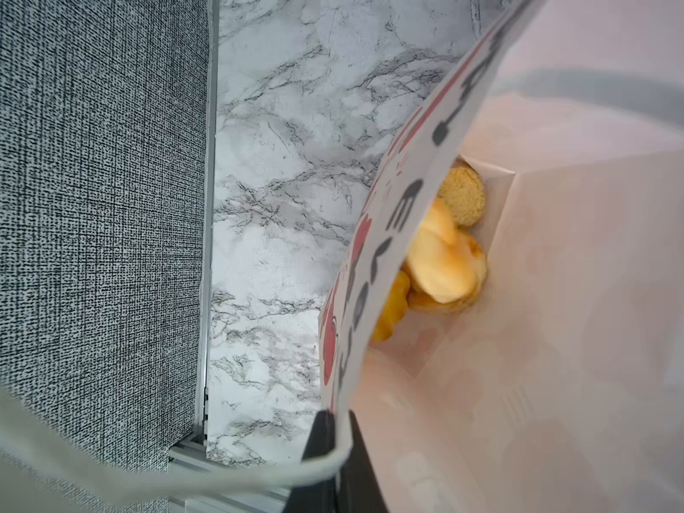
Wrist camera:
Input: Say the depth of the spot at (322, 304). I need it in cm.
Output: Approx. 35.6cm.
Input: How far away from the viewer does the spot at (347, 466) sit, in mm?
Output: Approx. 68mm.
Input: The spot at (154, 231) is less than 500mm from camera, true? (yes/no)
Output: Yes.
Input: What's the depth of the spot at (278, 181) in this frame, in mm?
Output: Approx. 371mm.
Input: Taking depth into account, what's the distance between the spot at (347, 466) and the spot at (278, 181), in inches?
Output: Approx. 13.5in.
